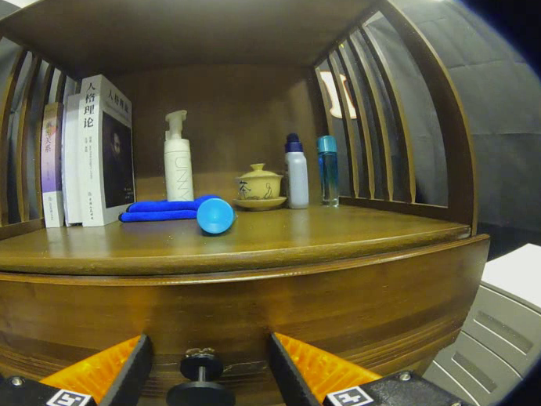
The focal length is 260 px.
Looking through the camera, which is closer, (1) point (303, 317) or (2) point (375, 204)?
(1) point (303, 317)

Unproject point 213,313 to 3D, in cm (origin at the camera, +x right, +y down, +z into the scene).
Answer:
(-3.0, 7.2, 13.2)

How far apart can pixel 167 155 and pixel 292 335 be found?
1.141 feet

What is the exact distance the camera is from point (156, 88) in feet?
1.499

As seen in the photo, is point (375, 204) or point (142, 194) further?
point (142, 194)

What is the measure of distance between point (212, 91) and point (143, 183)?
0.868 feet

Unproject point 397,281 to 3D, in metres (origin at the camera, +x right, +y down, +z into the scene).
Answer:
(0.095, 0.059, 0.162)

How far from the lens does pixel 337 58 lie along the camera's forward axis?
0.417 meters

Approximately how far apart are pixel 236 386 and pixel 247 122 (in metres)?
0.502

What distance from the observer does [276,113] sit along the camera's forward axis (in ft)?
1.704

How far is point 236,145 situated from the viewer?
50.5cm

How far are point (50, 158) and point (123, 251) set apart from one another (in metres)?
0.284

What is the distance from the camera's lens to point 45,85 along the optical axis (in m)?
0.265

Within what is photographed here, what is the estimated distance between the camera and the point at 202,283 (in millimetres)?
131

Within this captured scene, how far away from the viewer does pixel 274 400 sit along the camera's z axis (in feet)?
0.451

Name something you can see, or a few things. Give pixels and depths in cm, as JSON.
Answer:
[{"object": "lidded tea bowl", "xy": [259, 187], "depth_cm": 39.6}, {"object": "folded blue cloth", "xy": [160, 208], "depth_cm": 33.6}, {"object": "countertop stand books", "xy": [95, 154], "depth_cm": 28.7}, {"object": "white pump bottle", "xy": [178, 162], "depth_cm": 38.0}, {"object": "round dark knob", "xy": [200, 387], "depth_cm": 8.7}]

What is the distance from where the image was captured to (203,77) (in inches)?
18.83
